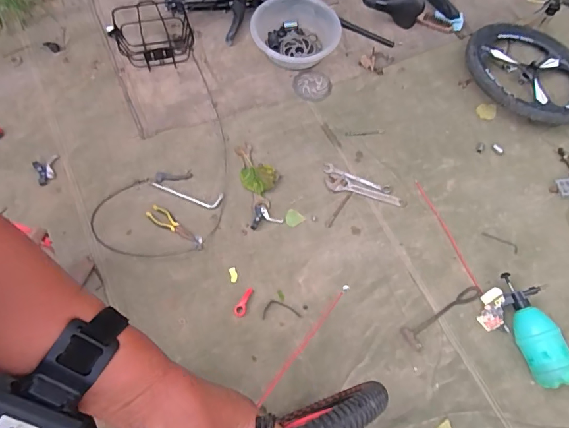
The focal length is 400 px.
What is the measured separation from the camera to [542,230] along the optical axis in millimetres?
1336

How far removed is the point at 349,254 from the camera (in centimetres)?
131.1

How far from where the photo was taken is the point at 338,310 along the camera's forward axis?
3.901ft

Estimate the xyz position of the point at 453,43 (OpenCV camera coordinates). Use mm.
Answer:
(686, -688, 1627)

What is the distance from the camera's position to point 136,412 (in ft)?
0.925

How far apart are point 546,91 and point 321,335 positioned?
1.268 meters

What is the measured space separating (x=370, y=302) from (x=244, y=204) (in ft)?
1.701

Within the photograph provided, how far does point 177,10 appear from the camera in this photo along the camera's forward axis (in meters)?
1.592

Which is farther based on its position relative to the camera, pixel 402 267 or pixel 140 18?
pixel 140 18

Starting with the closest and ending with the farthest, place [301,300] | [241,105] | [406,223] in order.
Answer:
[301,300]
[406,223]
[241,105]

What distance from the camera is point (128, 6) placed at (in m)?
1.540

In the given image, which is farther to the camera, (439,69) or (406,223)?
(439,69)

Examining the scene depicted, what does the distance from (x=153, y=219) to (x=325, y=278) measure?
0.580m

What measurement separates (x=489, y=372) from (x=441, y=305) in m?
0.242

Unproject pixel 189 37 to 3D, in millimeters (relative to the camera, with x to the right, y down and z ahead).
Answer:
(-361, -672, 1559)

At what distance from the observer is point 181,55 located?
1.568 meters

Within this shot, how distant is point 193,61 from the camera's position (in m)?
1.579

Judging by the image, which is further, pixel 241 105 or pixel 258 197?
pixel 241 105

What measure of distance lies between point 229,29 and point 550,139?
1.311m

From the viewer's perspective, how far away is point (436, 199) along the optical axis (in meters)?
1.386

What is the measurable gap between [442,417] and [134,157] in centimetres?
126.8

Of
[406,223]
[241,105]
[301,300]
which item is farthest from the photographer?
[241,105]

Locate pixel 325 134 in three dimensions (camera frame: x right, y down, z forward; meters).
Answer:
(0.153, -0.291, 1.485)
